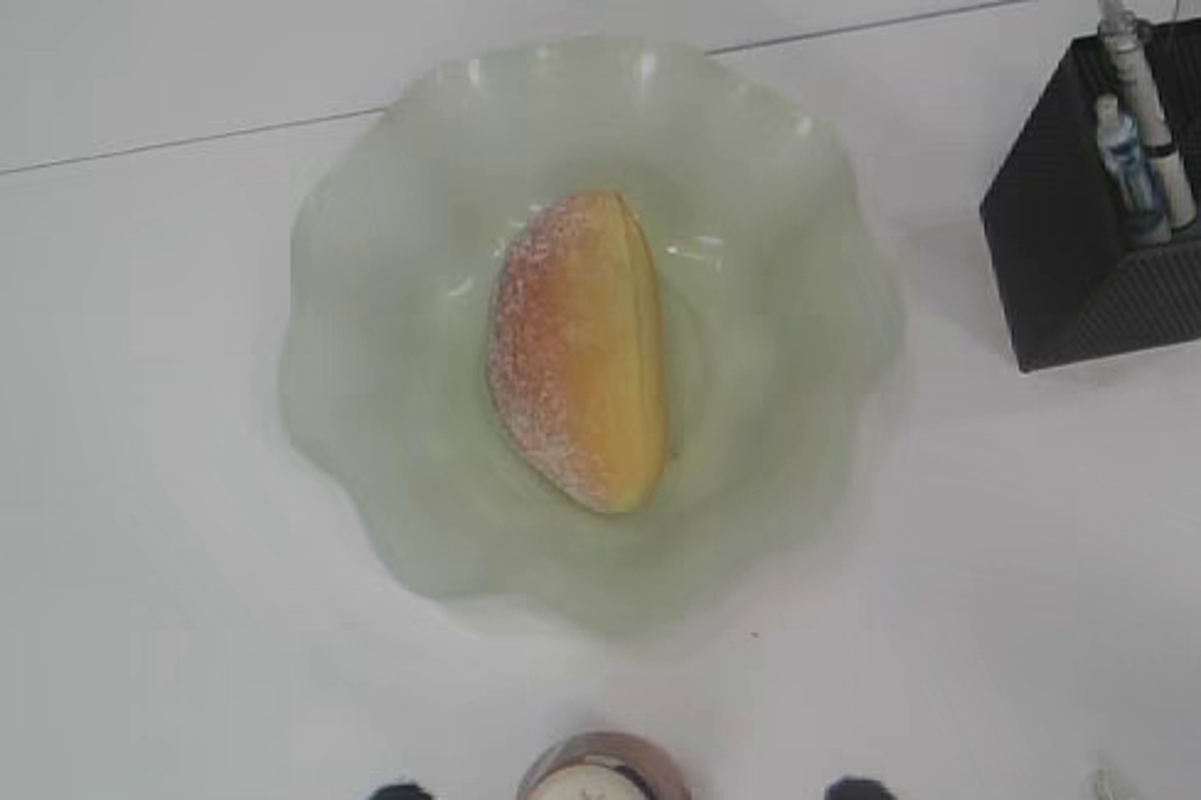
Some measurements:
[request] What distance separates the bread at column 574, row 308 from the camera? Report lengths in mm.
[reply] Its depth is about 414 mm.
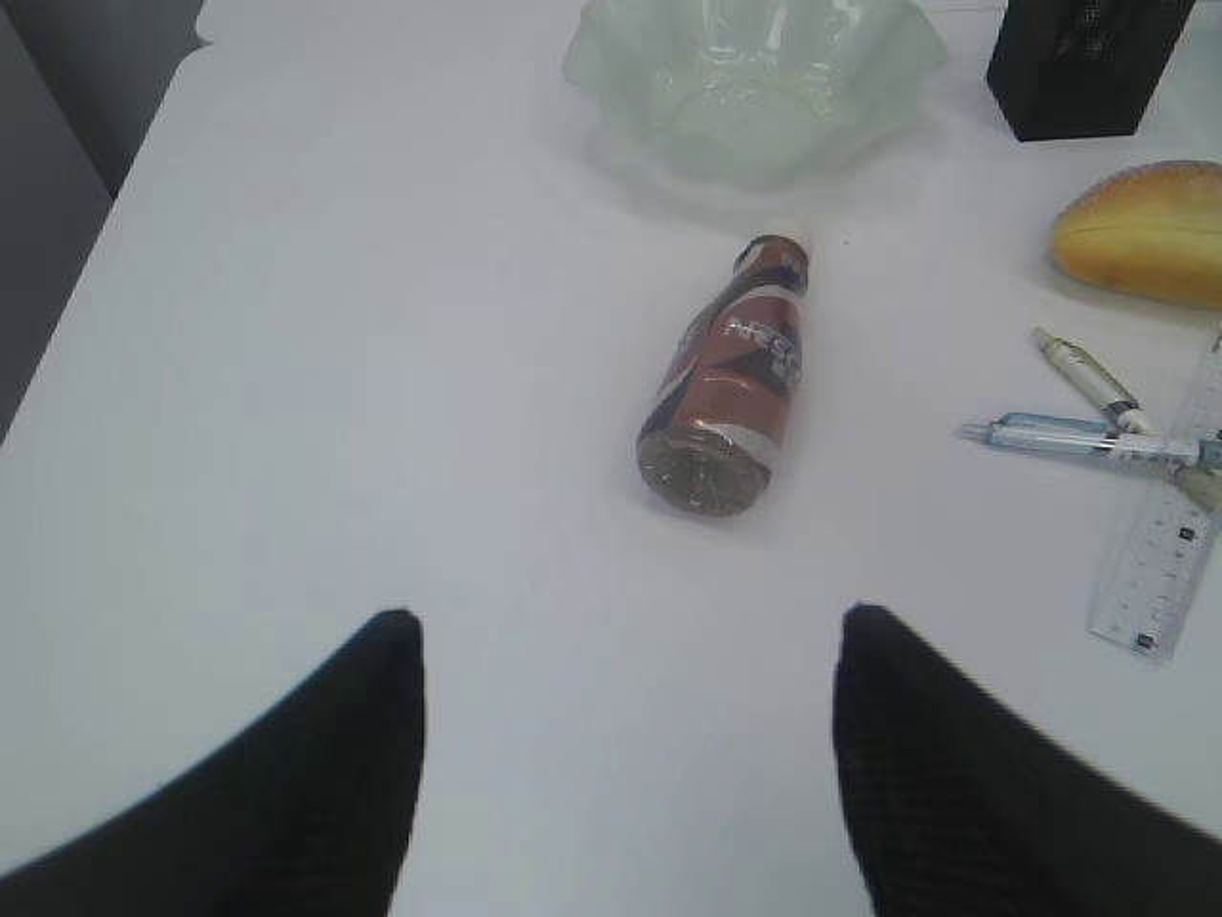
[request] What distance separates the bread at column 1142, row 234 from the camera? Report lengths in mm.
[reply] Its depth is about 453 mm.
